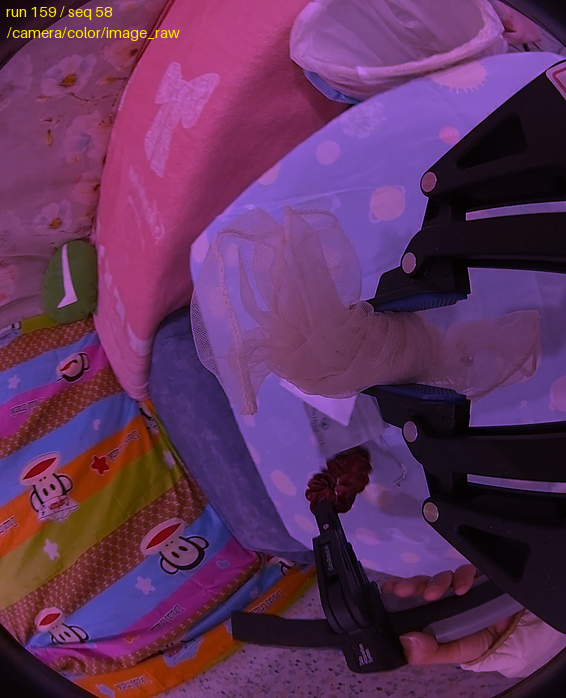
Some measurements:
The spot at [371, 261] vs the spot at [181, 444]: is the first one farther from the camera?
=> No
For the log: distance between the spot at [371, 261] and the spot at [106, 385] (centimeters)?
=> 100.7 centimetres
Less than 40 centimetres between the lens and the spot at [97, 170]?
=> No
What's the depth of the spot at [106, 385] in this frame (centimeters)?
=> 83.8 centimetres
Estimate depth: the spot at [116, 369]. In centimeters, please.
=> 86.9 centimetres
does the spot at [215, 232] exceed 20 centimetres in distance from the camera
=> Yes
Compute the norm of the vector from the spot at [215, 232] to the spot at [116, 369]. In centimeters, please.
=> 77.8 centimetres
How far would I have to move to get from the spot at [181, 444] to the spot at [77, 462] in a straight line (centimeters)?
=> 39.1 centimetres
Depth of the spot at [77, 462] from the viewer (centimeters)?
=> 60.5 centimetres
